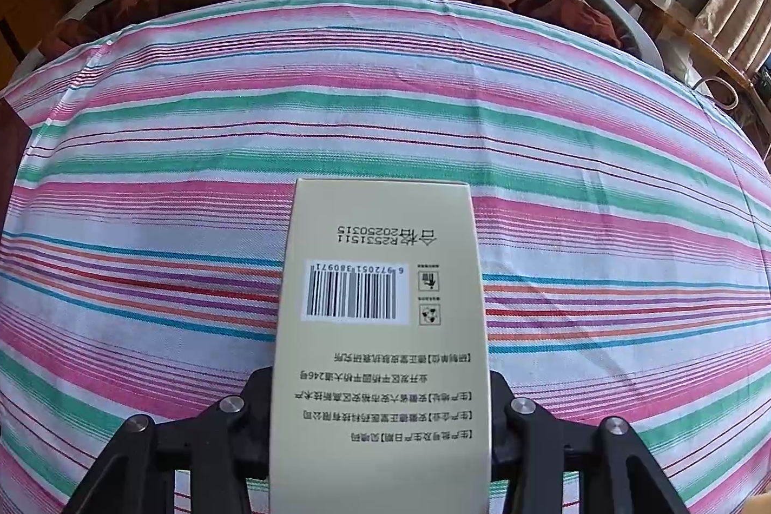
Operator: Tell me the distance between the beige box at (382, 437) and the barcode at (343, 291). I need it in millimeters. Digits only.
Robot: 36
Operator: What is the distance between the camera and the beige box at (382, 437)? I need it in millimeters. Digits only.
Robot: 65
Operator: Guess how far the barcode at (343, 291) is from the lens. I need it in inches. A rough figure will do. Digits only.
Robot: 3
